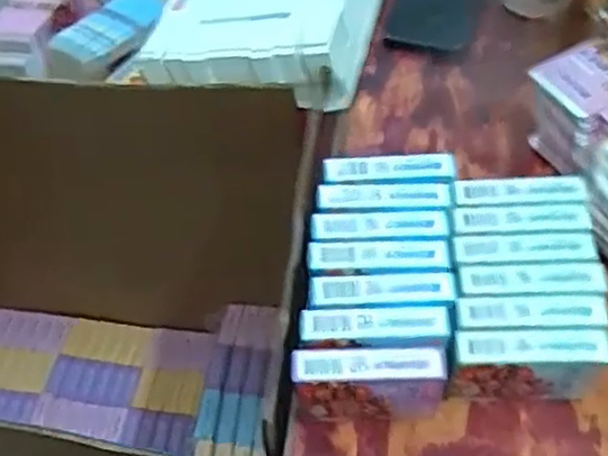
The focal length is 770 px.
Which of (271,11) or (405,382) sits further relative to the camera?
(271,11)

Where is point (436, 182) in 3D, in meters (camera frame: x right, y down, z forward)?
(0.093, -0.031, 0.546)

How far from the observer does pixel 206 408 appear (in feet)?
3.131

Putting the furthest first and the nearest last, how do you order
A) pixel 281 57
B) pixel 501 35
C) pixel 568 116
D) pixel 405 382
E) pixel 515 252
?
pixel 501 35, pixel 281 57, pixel 568 116, pixel 515 252, pixel 405 382

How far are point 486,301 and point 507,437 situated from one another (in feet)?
0.303

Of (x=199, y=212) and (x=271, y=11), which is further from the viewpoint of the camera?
(x=199, y=212)

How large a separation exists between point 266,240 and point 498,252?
353 millimetres

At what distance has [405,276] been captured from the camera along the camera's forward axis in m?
0.503

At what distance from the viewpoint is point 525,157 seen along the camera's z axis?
651 millimetres

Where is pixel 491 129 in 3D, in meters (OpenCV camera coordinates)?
(0.155, -0.080, 0.650)

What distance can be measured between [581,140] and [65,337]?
869mm

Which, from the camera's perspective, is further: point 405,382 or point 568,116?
point 568,116

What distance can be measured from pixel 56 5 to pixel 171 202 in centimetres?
29.2

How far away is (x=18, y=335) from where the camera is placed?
1183 mm

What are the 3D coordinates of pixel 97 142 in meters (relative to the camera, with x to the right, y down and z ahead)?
(-0.197, -0.080, 0.744)

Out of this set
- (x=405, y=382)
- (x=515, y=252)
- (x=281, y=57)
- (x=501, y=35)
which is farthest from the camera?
(x=501, y=35)

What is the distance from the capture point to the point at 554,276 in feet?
1.621

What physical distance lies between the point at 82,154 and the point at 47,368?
522mm

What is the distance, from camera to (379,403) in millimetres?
484

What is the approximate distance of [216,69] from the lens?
0.685 m

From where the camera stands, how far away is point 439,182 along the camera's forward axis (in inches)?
21.52

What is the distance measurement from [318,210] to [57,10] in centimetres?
54.6

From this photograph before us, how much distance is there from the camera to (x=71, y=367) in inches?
44.13
